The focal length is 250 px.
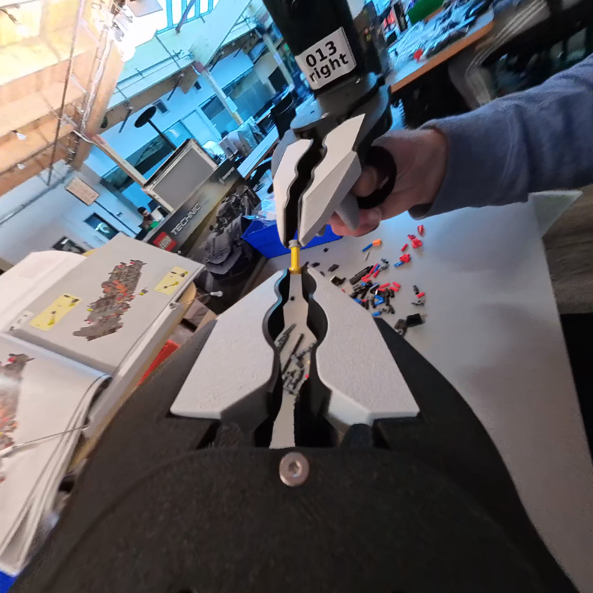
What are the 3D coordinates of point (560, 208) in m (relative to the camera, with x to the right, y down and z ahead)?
(0.668, -0.222, 0.629)

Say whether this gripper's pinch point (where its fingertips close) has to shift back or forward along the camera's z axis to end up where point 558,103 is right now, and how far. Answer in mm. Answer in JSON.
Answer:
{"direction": "forward", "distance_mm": 62}

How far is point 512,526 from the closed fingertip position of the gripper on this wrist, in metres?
0.13

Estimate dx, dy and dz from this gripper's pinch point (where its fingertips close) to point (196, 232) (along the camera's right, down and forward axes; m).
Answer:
(-0.254, -0.148, 0.483)

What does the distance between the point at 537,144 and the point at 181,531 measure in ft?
1.12

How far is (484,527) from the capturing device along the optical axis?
4.2cm

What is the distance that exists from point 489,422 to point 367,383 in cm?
24.0

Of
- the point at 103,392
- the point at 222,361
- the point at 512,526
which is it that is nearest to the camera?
the point at 512,526

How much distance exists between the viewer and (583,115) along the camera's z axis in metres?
0.21

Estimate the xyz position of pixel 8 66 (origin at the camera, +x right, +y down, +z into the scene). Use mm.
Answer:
(-3763, -3004, 3250)

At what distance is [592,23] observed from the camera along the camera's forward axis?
1.07m

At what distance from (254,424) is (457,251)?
39.9 centimetres

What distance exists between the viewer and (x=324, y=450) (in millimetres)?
52

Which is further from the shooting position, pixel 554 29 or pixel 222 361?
pixel 554 29

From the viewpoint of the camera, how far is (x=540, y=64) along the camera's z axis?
1.54 meters

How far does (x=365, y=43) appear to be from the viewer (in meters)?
1.38

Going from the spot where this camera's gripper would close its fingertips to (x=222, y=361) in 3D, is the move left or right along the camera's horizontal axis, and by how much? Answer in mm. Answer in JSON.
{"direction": "left", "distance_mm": 23}

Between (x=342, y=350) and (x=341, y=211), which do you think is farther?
(x=341, y=211)

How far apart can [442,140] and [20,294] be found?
0.65m

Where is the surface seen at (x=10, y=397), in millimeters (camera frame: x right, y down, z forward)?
(-362, 128, 315)

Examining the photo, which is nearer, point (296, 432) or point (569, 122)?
point (569, 122)

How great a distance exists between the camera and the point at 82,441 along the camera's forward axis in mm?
322

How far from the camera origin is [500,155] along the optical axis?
22.3 centimetres

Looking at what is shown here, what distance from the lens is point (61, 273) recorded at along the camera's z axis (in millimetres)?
446

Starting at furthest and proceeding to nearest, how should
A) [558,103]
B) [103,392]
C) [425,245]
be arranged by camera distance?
[425,245] → [103,392] → [558,103]

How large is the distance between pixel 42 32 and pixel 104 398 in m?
5.92

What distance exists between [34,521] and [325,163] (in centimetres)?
48.8
